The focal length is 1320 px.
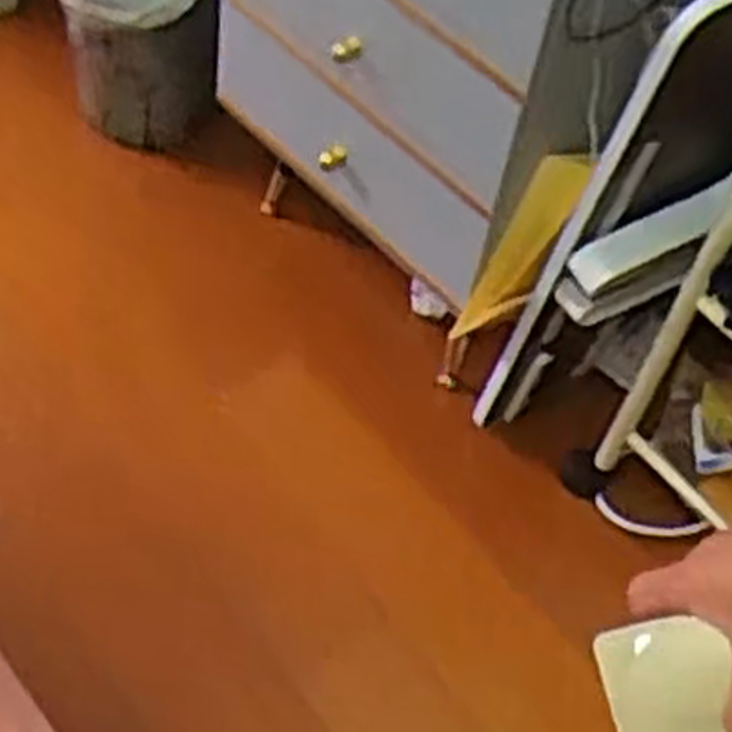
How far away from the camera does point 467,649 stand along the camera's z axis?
1265 millimetres

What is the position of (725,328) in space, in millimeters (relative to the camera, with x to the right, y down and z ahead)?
(307, -32, 1135)

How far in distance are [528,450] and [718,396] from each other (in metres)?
0.251

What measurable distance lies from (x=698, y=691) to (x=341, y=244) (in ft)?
3.442

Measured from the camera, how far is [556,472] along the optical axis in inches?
54.98

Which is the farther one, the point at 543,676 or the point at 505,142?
the point at 543,676

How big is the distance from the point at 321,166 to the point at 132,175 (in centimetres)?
37.6

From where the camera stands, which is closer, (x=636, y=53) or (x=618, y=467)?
(x=636, y=53)

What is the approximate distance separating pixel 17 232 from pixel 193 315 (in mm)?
257

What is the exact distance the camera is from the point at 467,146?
1169 mm

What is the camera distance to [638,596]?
61.5 centimetres

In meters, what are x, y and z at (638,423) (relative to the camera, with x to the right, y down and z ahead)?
(0.269, 0.057, 1.312)

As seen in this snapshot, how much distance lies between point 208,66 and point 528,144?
480mm

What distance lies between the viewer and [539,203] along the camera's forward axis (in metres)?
1.210

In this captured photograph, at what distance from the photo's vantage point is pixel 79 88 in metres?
1.610

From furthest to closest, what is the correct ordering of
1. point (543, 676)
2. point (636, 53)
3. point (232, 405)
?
point (232, 405) > point (543, 676) > point (636, 53)

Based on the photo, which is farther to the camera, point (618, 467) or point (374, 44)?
point (618, 467)

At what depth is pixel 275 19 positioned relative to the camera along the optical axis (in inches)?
50.35

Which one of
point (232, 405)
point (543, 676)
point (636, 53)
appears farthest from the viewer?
point (232, 405)

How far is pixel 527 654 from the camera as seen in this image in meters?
1.276

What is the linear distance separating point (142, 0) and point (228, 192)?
262mm

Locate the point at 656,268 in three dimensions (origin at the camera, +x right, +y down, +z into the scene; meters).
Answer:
(0.264, -0.089, 1.208)

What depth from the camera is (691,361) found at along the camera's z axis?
1.226 metres
